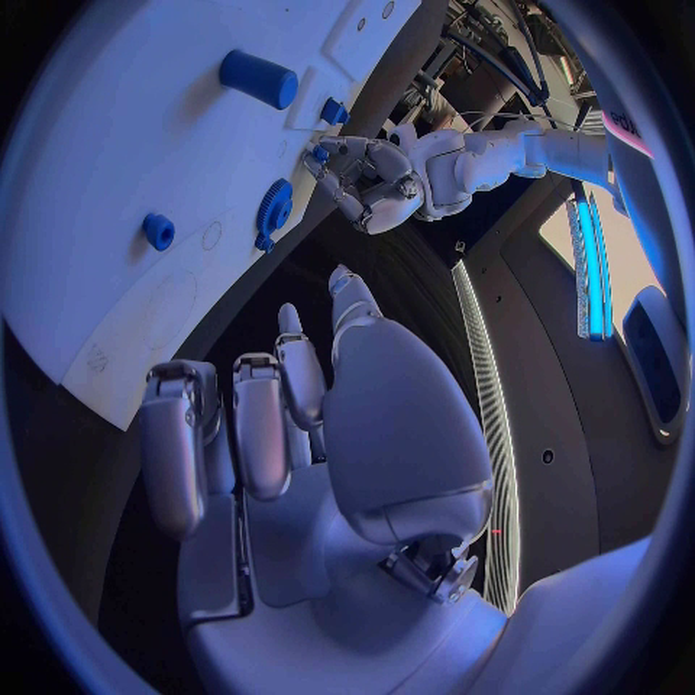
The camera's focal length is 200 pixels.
Input: Does the point at (290, 141) lie beyond 10 cm of the camera?
Output: yes
Input: Compared with the point at (445, 325), is the point at (342, 131) farther from the camera?
Output: no
Input: Depth of the point at (255, 223) from the viewer?
Output: 19.8 cm
Input: Out of the point at (228, 183) and the point at (261, 241), which is closer in?
Output: the point at (228, 183)
Input: What depth does the camera see the point at (249, 180) at?
Output: 14.0 cm
Input: For the log: distance between the point at (255, 223) and the point at (249, 180)?
Output: 6.0 cm
